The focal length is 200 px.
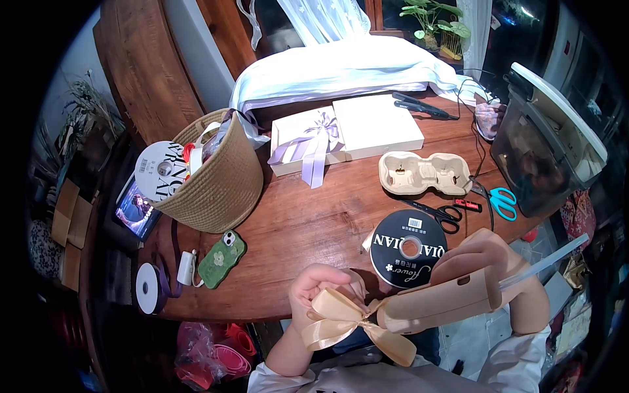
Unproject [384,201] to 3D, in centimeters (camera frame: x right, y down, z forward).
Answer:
(11.3, -1.2, 43.0)

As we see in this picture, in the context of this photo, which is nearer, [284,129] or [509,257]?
[509,257]

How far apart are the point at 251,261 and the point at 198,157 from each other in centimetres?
25.4

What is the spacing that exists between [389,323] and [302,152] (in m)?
0.470

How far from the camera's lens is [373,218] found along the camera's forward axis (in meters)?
0.415

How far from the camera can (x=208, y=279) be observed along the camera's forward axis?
1.293 feet

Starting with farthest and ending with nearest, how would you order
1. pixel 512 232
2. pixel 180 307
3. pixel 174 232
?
1. pixel 174 232
2. pixel 180 307
3. pixel 512 232

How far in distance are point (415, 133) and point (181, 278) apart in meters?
0.702

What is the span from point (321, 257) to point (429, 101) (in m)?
0.607

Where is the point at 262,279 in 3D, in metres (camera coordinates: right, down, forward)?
(-0.148, 0.155, 0.394)

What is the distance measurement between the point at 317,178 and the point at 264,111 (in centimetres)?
28.1

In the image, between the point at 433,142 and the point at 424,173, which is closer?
the point at 424,173

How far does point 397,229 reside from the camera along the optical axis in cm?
37.2

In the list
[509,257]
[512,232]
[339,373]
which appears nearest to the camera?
[509,257]

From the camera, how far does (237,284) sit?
1.291 ft

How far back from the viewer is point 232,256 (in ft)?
1.349

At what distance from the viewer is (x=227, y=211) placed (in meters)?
0.398

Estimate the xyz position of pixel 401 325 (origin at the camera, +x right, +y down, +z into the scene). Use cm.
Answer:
(5.1, 8.8, 12.5)

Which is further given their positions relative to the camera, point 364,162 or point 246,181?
point 364,162

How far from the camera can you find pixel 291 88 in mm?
461

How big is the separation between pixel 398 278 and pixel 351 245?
0.382ft

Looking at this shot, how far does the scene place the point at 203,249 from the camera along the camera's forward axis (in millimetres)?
445

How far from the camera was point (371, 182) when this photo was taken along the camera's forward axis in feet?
1.476
